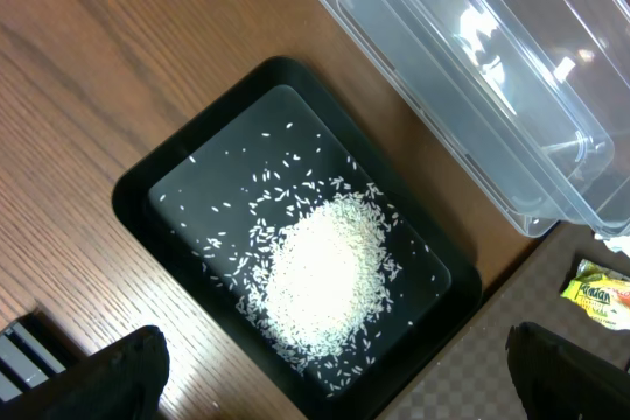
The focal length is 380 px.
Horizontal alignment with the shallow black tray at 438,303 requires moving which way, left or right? For alignment with the shallow black tray at 438,303, the direction of travel is right.
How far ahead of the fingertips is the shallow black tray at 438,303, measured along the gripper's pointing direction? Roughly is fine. Moving straight along its axis, the tool tip reaches the level of the shallow black tray at 438,303 after 8 inches.
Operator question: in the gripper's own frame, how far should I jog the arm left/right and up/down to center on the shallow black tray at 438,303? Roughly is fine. The alignment correction needed for the shallow black tray at 438,303 in the gripper's frame is 4 inches to the right and 6 inches down.
